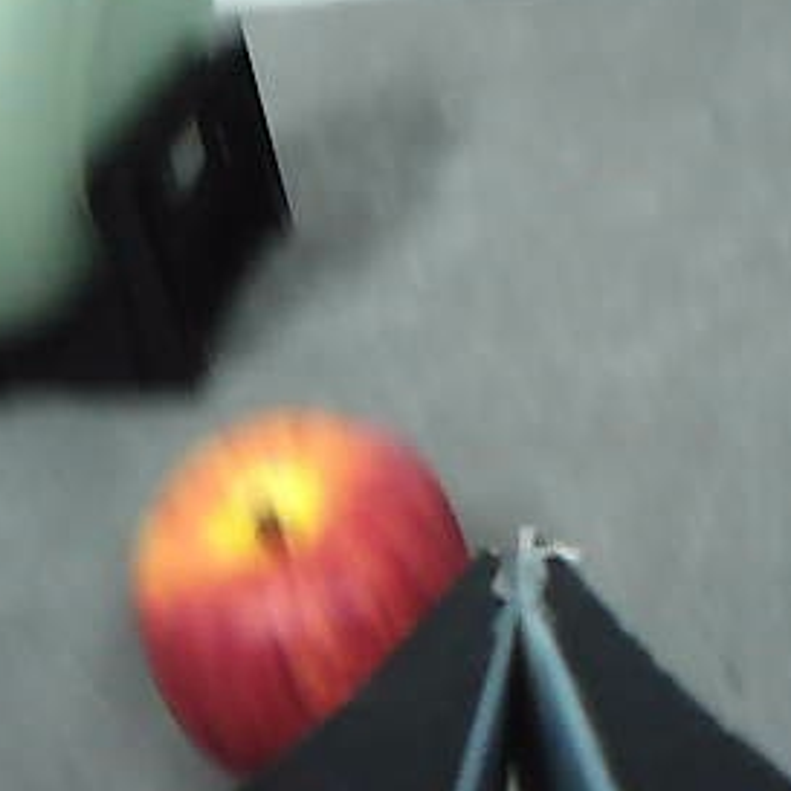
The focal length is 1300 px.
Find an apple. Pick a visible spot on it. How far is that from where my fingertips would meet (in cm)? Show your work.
Where the fingertips would meet: at (531, 578), depth ~ 13.4 cm
Apple: at (299, 540), depth ~ 26.2 cm
Ahead = object depth - fingertip depth = 26.2 - 13.4 = 12.8 cm
Right of the fingertips ~ -4.7 cm
Down from the fingertips ~ 1.7 cm
Total distance = sqrt(ahead**2 + right**2 + down**2) = sqrt(12.8**2 + (-4.7)**2 + 1.7**2) = 13.7 cm
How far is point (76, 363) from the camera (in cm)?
42.3
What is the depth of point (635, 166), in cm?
52.5
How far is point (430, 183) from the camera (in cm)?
53.7
